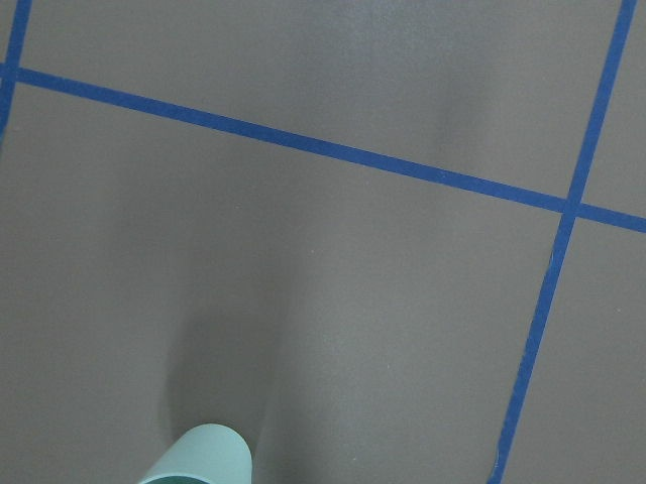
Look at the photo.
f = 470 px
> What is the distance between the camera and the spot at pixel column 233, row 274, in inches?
13.0
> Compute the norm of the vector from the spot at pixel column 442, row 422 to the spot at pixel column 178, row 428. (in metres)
0.192
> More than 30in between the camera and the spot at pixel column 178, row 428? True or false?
false
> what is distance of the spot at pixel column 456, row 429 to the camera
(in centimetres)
33.8
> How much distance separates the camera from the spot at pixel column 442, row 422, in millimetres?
338
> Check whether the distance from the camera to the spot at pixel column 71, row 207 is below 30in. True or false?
true
